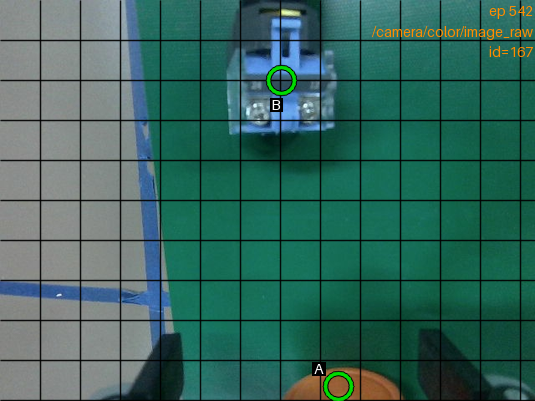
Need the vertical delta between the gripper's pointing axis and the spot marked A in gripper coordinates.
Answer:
1.9 centimetres down
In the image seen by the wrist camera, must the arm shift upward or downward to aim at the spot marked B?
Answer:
Up
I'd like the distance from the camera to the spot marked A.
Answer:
~16.2 centimetres
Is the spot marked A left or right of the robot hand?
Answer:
Right
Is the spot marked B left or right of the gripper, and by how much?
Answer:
0.8 centimetres left
